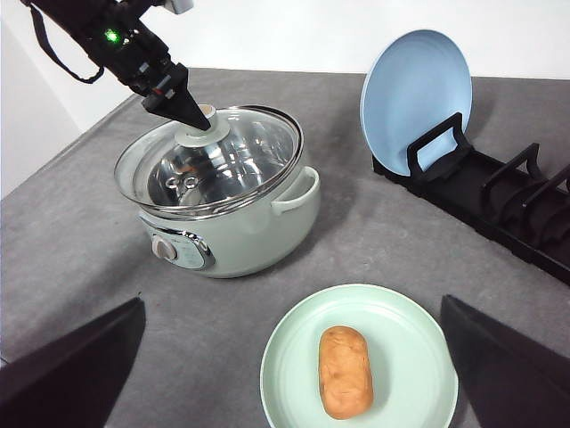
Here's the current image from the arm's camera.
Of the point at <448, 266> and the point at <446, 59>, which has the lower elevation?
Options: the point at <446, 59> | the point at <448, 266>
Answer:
the point at <448, 266>
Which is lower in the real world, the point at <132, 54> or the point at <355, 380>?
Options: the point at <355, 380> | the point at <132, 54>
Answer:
the point at <355, 380>
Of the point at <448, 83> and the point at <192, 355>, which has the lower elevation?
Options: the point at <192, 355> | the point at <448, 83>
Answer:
the point at <192, 355>
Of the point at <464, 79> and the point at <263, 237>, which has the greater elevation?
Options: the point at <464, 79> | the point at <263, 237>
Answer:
the point at <464, 79>
